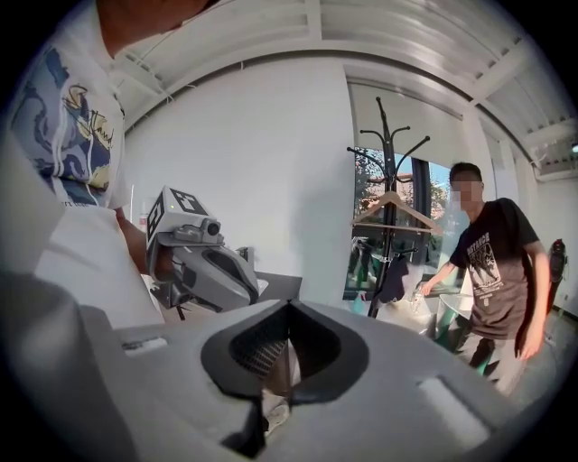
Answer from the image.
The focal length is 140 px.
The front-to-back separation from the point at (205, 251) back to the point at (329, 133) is 0.614 m.
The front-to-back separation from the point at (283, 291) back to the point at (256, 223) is 0.200 m.
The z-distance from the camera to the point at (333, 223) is 0.813 m.
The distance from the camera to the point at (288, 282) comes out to 0.793 m.
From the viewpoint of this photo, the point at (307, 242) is 0.850 m away.
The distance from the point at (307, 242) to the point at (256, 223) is 0.362 m.
